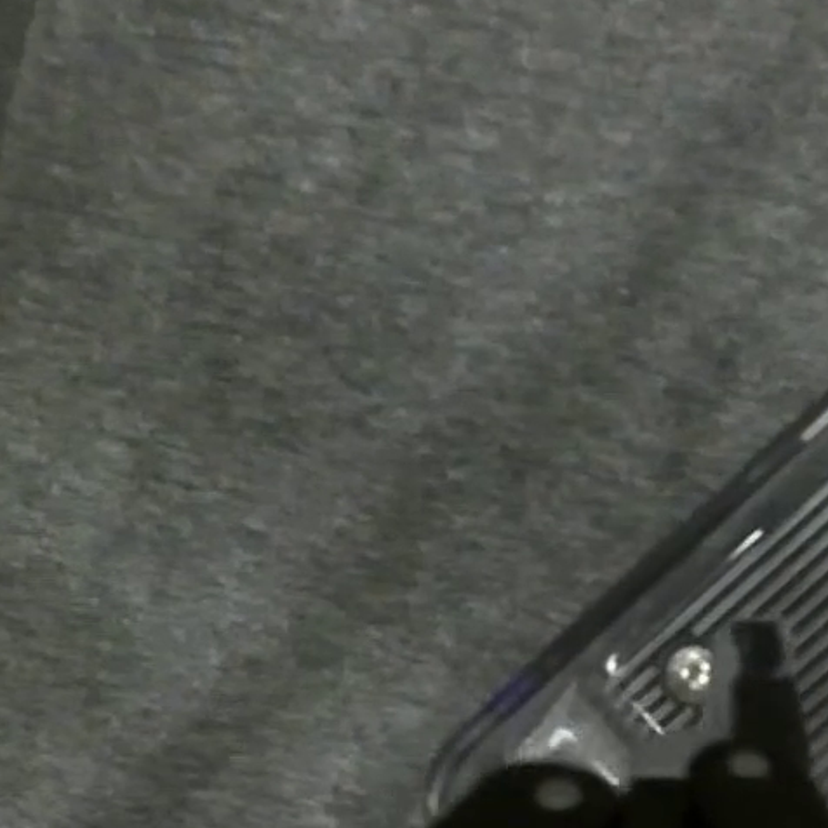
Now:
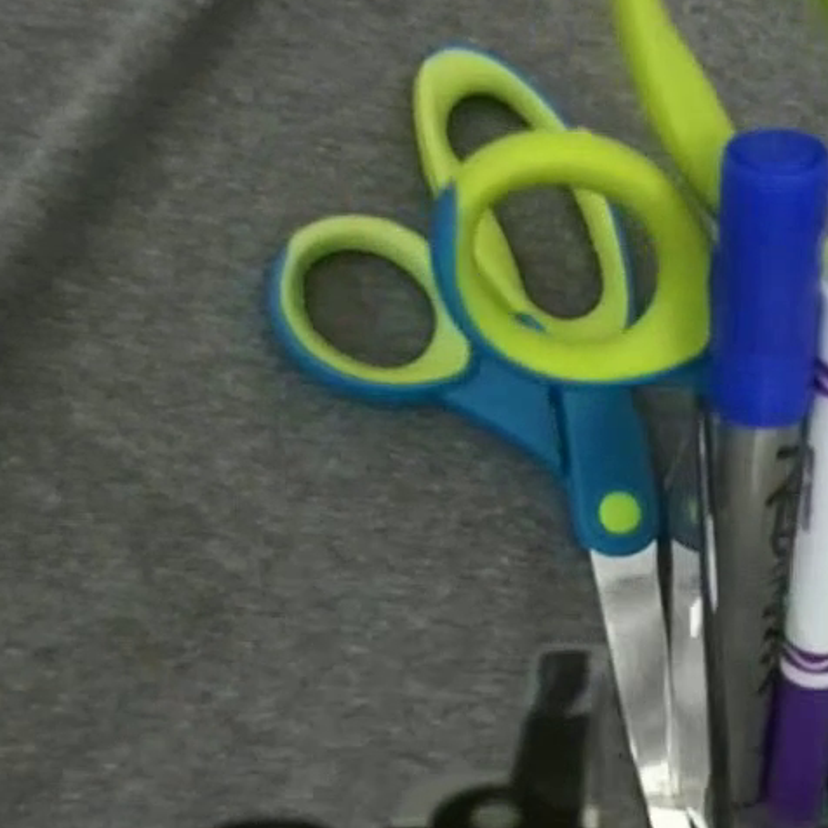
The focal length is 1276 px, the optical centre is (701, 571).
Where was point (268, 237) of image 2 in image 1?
out of view
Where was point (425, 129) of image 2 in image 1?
out of view
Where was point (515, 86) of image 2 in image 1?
out of view
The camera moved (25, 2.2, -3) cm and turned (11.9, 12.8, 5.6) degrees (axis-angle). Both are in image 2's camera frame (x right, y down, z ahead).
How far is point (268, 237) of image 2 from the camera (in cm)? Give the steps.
In image 1: out of view, so can't triangulate
Depth by eye ≈ 29.4 cm
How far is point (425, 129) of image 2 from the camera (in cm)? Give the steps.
In image 1: out of view, so can't triangulate
Depth by eye ≈ 29.3 cm
